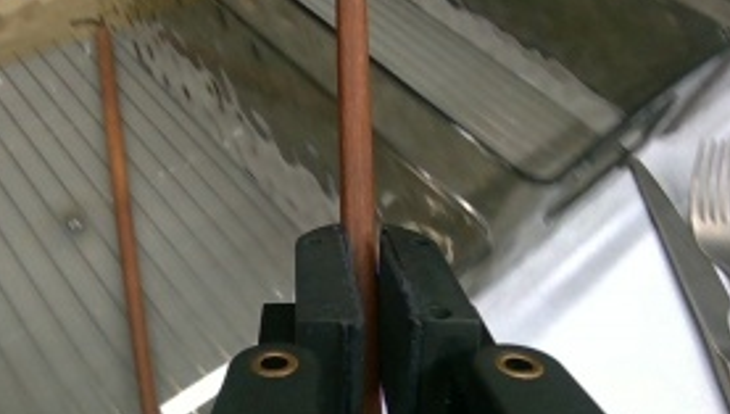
Comparing the chopstick at pixel (357, 119) with the spot at pixel (162, 193), the nearer to the camera is the chopstick at pixel (357, 119).
The spot at pixel (391, 212) is at a depth of nineteen centimetres.
For the spot at pixel (80, 346) versus the spot at pixel (151, 228), the deeper object is the spot at pixel (151, 228).
The range from the camera to the spot at pixel (309, 396) is six centimetres.
The scene depth at the spot at pixel (96, 383) is nineteen centimetres.
The distance of the chopstick at pixel (357, 119) from the spot at pixel (309, 396) is about six centimetres.
